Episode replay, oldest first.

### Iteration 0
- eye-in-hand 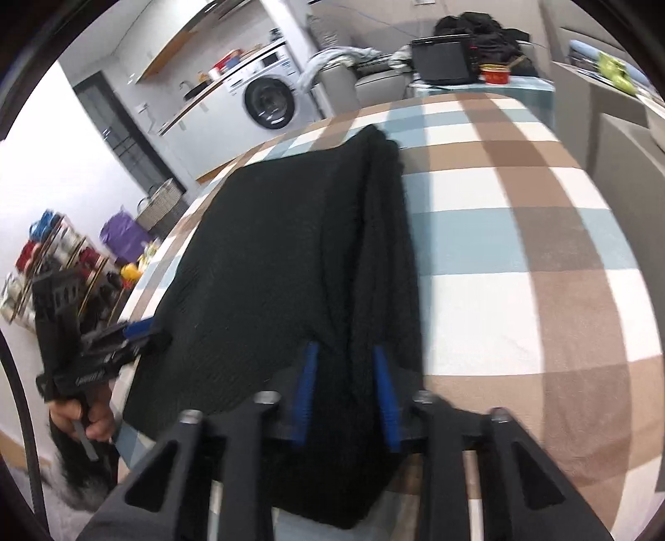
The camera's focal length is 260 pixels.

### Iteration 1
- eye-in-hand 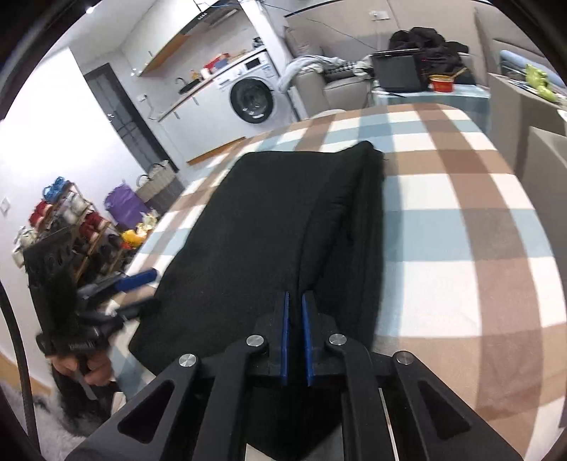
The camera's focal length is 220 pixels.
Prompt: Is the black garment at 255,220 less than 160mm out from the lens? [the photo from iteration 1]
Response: no

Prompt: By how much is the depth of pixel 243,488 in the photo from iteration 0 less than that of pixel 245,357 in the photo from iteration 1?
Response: 26mm

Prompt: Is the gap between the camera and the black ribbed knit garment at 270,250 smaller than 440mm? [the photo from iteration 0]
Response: yes

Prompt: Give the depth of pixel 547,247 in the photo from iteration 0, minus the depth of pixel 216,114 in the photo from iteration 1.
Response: -2094mm

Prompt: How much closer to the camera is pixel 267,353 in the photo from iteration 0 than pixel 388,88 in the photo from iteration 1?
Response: 682mm

